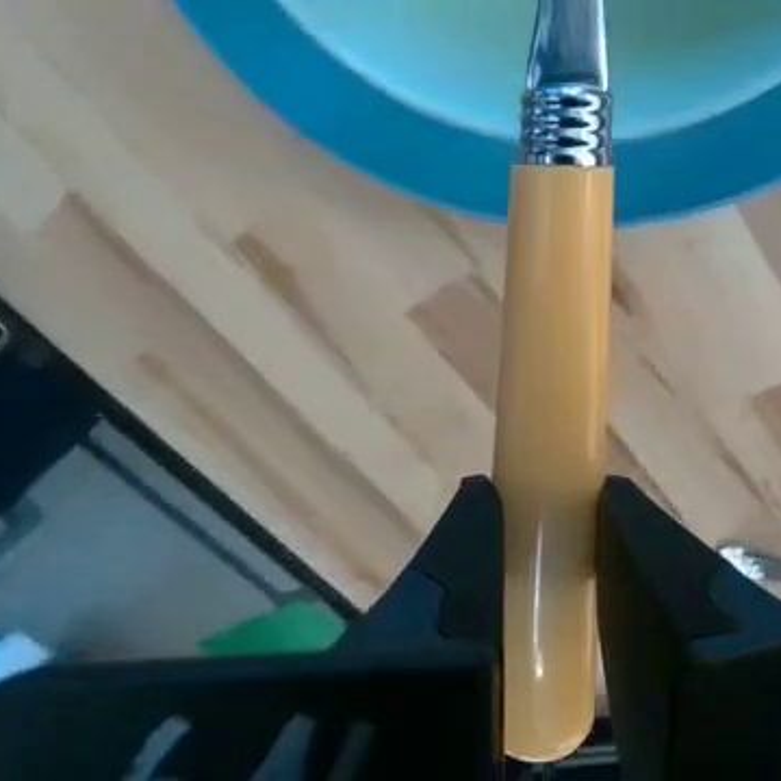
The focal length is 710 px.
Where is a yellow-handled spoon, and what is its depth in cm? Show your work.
Location: (558, 350)
Edge pixels: (500, 378), (606, 382)
Size in pixels = sqrt((606 - 500)^2 + (382 - 378)^2) = 106 px
Real size ≈ 1.5 cm
Distance from the camera = focal length * real size / size in pixels = 710 * 1.5 / 106 = 10.0 cm
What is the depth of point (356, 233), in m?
0.270
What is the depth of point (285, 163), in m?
0.259
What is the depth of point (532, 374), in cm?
9.7
